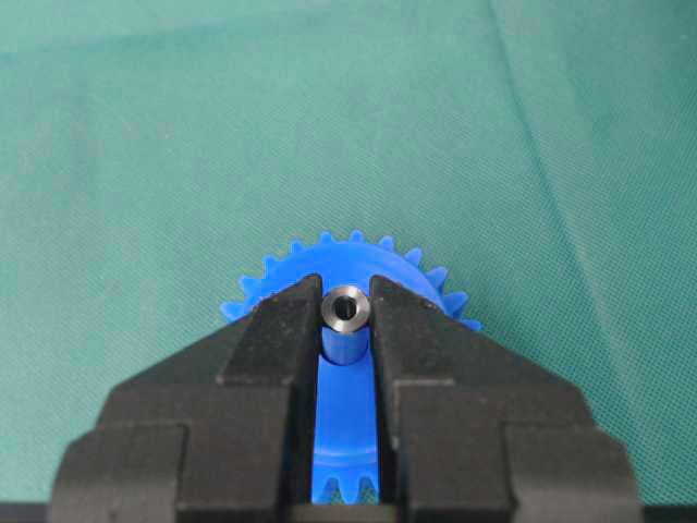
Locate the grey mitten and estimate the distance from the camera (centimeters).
This image doesn't seem to have a grey mitten in it.
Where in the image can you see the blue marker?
I don't see any blue marker in this image.
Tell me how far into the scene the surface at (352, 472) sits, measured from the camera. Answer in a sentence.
From where the picture was taken, the surface at (352, 472) is about 18.8 centimetres away.
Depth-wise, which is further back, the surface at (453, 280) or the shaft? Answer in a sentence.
Looking at the surface at (453, 280) and the shaft, the one further back is the surface at (453, 280).
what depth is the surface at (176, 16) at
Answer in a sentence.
The distance between the lens and the surface at (176, 16) is 29.3 centimetres.
